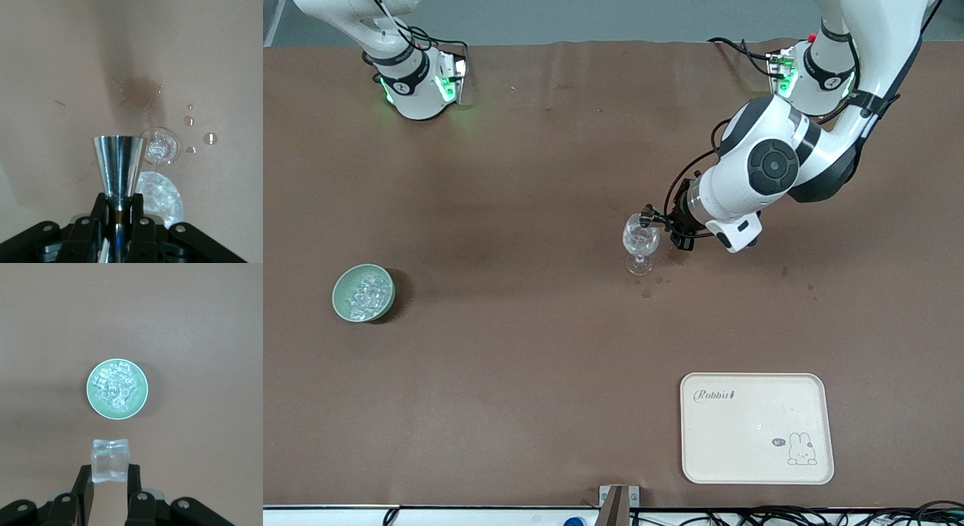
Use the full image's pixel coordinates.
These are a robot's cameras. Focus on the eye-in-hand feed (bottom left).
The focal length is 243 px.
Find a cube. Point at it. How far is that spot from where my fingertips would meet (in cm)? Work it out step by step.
Where the fingertips would meet: pixel (109, 478), depth: about 16.4 cm
Cube: pixel (110, 460), depth: about 17.0 cm
Ahead = object depth - fingertip depth = 17.0 - 16.4 = 0.6 cm
Right of the fingertips: about 0.0 cm
Down from the fingertips: about -1.1 cm
Straight-line distance = sqrt(ahead^2 + right^2 + down^2) = sqrt(0.6^2 + 0.0^2 + (-1.1)^2) = 1.3 cm
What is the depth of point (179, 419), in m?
0.59
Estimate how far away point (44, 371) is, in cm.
58.0
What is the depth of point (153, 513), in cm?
10.5
